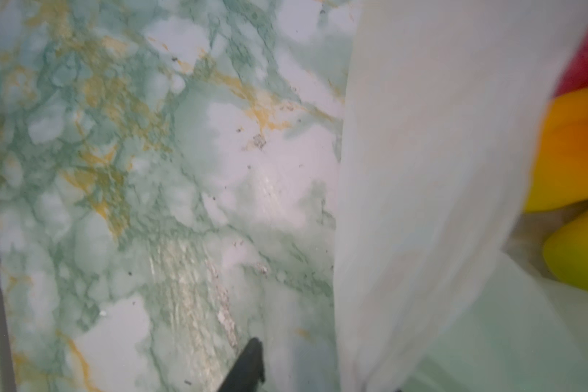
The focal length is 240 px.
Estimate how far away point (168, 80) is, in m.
0.166
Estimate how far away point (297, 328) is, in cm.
12.8
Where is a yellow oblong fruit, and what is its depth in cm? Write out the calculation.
Position in the image: (586, 156)
Opposite edges: (580, 90), (580, 200)
Span in the image = 200 − 90 = 110 px
True span ≈ 5.6 cm
Distance from the camera = focal length × true span ÷ span in the image = 240 × 5.6 ÷ 110 = 12.2 cm
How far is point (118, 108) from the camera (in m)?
0.159
